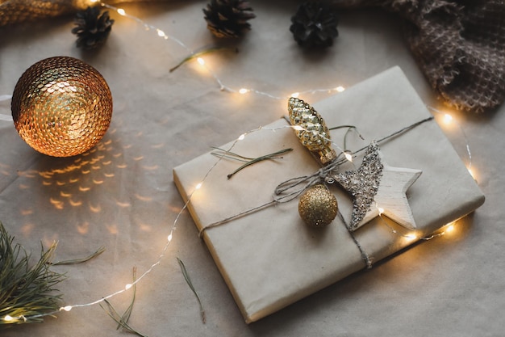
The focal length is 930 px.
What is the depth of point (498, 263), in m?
0.893
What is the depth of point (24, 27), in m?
0.968
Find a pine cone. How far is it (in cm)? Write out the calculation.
Pixel: (92, 27)
Edge pixels: (82, 47), (99, 9)
Span in pixels = √((99 - 82)² + (47 - 9)²) = 42 px
Physical span ≈ 4.2 cm
Distance = focal length · physical span / span in pixels = 930 · 4.2 / 42 = 93.0 cm
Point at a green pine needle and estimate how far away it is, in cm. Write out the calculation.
Pixel: (192, 288)
Edge pixels: (178, 258), (204, 323)
Span in pixels = √((204 - 178)² + (323 - 258)²) = 70 px
Physical span ≈ 6.7 cm
Distance = focal length · physical span / span in pixels = 930 · 6.7 / 70 = 89.0 cm
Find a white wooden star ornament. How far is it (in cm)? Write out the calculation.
Pixel: (378, 190)
Edge pixels: (358, 168), (415, 227)
Span in pixels = √((415 - 358)² + (227 - 168)²) = 82 px
Physical span ≈ 7.5 cm
Distance = focal length · physical span / span in pixels = 930 · 7.5 / 82 = 85.1 cm
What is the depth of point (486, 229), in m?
0.905
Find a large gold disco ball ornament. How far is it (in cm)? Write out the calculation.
Pixel: (61, 107)
Edge pixels: (14, 90), (110, 123)
Span in pixels = √((110 - 14)² + (123 - 90)²) = 102 px
Physical span ≈ 9.4 cm
Distance = focal length · physical span / span in pixels = 930 · 9.4 / 102 = 85.7 cm
